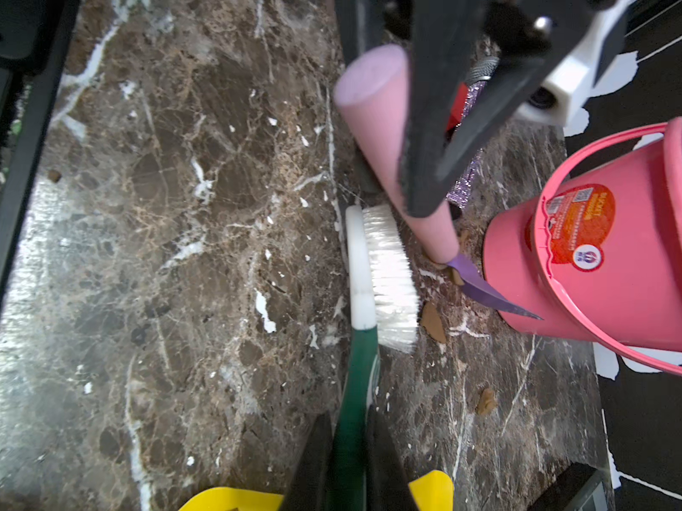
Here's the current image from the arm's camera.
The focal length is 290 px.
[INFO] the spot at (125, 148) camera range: 19.1 centimetres.
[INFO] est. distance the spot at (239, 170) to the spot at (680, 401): 67.5 centimetres.
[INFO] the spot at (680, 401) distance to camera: 41.9 centimetres.
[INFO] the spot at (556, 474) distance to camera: 36.6 centimetres.
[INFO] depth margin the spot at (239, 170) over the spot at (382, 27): 12.0 centimetres.
